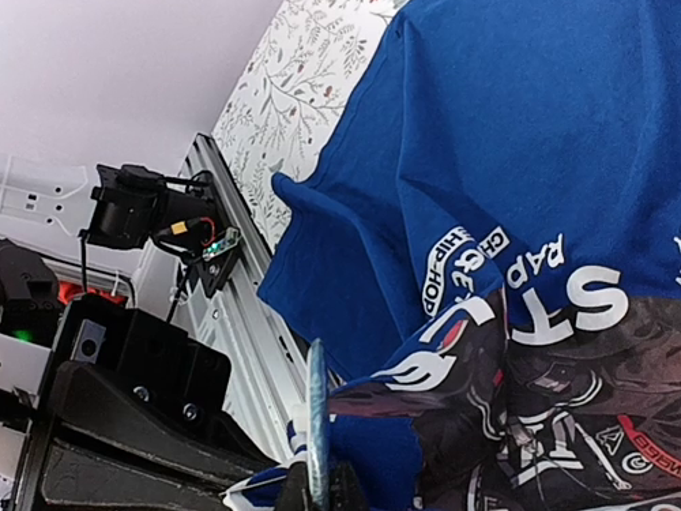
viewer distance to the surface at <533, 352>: 20cm.
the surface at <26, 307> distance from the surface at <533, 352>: 26cm.
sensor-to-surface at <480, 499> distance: 16cm.
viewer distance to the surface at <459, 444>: 15cm.
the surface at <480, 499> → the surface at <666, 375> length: 9cm.
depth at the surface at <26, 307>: 21cm.
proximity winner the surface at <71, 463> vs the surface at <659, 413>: The surface at <71, 463>.
